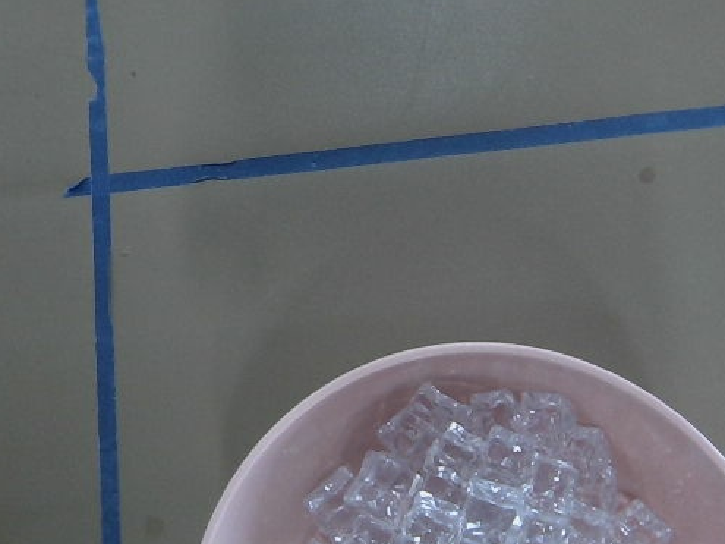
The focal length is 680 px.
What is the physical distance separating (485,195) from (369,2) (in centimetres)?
11.8

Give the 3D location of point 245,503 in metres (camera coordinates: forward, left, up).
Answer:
(0.248, 0.042, -0.083)

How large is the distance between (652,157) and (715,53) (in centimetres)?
6.1

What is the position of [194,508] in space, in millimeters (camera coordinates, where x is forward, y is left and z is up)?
(340, 83, -117)

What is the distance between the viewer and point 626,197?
328 millimetres

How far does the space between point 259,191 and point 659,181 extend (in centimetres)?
19.8

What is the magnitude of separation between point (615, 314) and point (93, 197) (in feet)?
0.892

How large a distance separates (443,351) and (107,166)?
22.0 centimetres

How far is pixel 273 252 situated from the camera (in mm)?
344

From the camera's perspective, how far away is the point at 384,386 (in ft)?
0.865

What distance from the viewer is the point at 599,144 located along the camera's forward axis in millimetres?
331

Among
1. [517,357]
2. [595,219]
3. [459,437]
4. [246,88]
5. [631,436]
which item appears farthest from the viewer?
[246,88]

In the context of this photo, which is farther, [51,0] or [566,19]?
[51,0]

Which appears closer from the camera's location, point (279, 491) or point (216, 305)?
point (279, 491)

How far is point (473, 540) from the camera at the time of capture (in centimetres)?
27.7

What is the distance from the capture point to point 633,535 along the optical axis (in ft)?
0.923

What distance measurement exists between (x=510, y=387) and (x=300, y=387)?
0.108 meters

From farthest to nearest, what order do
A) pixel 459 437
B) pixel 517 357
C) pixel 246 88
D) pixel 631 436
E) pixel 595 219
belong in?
1. pixel 246 88
2. pixel 595 219
3. pixel 459 437
4. pixel 631 436
5. pixel 517 357

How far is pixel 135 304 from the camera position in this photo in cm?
35.0

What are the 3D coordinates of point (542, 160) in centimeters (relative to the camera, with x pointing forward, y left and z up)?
(33.3, -8.9, 5.5)

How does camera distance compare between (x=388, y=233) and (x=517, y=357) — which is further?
(x=388, y=233)

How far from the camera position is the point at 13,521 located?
350 millimetres

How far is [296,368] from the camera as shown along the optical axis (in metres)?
0.339
